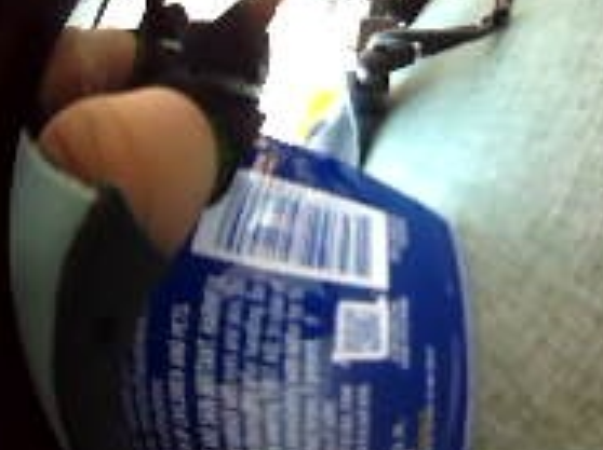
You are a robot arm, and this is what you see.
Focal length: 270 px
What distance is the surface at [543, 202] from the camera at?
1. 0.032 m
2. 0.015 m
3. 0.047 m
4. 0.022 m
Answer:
3
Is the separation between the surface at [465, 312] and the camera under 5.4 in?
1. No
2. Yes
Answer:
2
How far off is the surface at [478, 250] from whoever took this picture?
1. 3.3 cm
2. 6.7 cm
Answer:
2
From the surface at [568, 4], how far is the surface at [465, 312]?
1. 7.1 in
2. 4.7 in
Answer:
2
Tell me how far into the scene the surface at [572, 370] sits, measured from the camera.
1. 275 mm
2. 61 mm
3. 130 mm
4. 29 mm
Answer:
4
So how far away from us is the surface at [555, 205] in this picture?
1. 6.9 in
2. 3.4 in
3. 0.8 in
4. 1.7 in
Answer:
4
